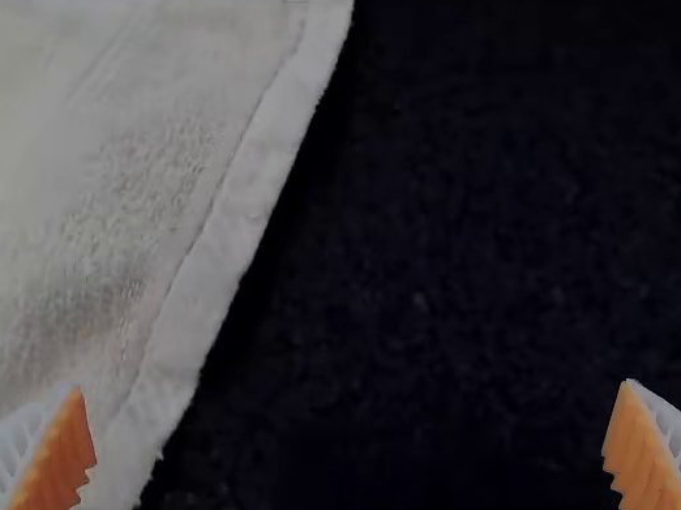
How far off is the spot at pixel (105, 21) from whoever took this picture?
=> 20.6 centimeters
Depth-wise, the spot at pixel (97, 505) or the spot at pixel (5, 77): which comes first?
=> the spot at pixel (97, 505)
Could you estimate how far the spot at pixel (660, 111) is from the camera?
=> 16.5 centimeters
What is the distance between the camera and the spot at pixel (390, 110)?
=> 17.8 centimeters
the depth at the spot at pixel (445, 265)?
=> 16.1 centimeters
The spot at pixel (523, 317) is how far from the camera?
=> 15.3 centimeters
